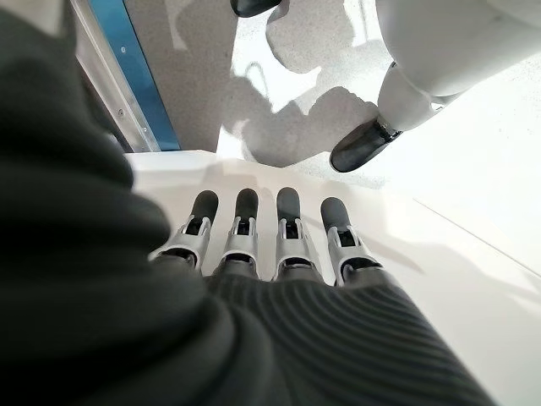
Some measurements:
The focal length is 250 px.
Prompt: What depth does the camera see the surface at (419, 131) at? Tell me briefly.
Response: From the viewpoint of this photo, the surface at (419, 131) is 50 centimeters away.

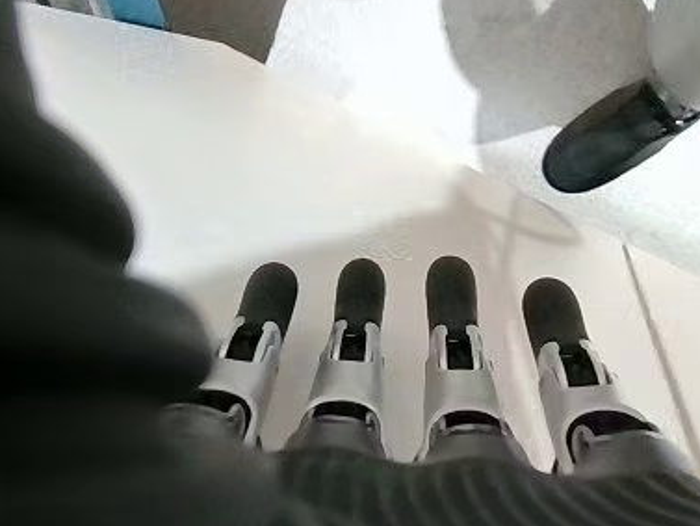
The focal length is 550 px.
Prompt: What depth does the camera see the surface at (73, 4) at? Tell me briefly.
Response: From the viewpoint of this photo, the surface at (73, 4) is 40 centimeters away.

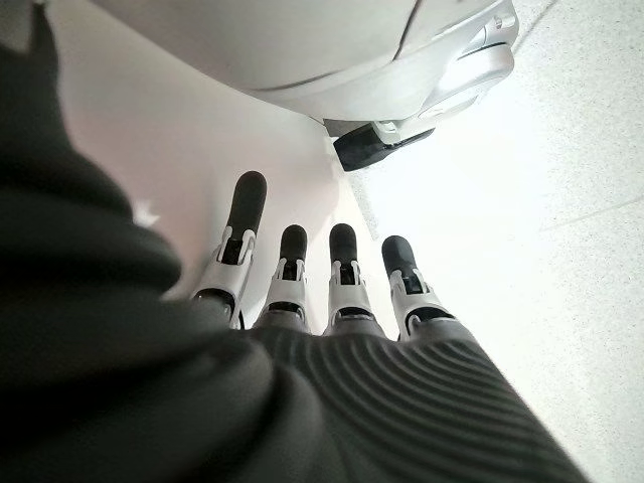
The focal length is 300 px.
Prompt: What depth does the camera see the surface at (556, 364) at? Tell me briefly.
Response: From the viewpoint of this photo, the surface at (556, 364) is 52 centimeters away.

